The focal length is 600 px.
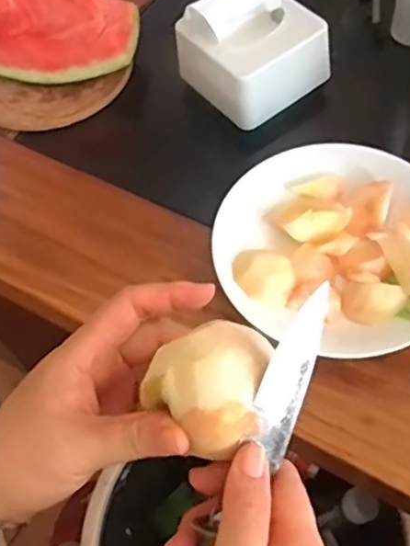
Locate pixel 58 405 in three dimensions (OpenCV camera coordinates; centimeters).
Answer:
(-6.7, 6.1, 28.5)

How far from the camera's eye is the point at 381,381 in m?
0.45

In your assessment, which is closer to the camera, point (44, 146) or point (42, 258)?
point (42, 258)

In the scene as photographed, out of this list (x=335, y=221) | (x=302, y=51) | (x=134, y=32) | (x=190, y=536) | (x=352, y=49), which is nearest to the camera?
(x=190, y=536)

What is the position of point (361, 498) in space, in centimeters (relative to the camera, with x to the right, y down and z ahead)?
(14.6, 20.9, 55.8)

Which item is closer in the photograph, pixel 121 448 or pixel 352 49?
pixel 121 448

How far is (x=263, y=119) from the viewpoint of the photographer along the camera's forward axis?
56.7 centimetres

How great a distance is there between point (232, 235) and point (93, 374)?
0.22m

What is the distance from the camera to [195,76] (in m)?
0.58

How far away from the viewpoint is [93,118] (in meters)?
0.62

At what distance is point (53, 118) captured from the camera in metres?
0.61

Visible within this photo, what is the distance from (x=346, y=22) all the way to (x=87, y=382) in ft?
1.95

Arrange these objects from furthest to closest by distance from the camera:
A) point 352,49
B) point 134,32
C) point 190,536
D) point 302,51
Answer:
point 352,49 → point 134,32 → point 302,51 → point 190,536

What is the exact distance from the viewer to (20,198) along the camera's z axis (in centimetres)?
57.3

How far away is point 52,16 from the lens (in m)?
0.57

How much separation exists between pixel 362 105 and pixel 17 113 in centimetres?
41.4

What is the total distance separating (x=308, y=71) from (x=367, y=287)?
9.17 inches

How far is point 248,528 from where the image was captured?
239 mm

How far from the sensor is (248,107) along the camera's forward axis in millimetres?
545

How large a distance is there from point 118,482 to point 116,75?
1.320ft

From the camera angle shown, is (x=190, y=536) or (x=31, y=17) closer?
(x=190, y=536)

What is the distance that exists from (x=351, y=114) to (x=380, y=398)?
432 millimetres

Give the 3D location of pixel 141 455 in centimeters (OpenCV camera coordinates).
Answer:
(-2.8, 8.1, 27.4)
